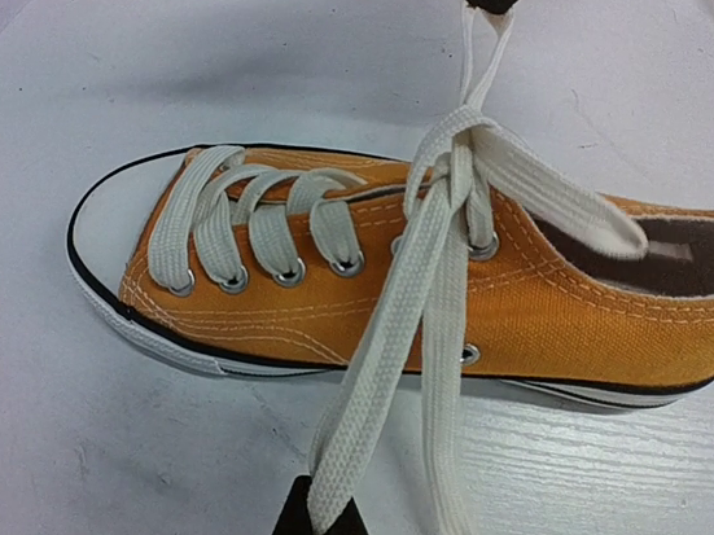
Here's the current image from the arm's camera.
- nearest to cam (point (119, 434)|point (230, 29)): point (119, 434)
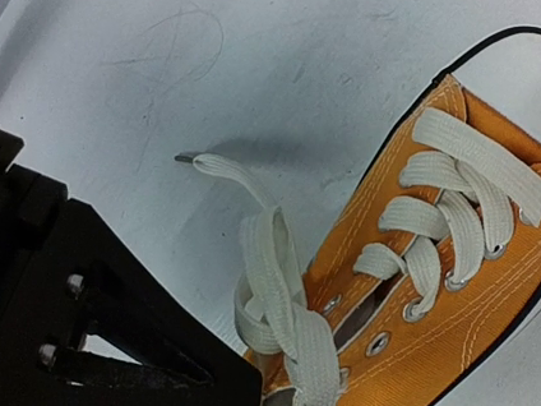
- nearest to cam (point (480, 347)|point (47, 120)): point (480, 347)
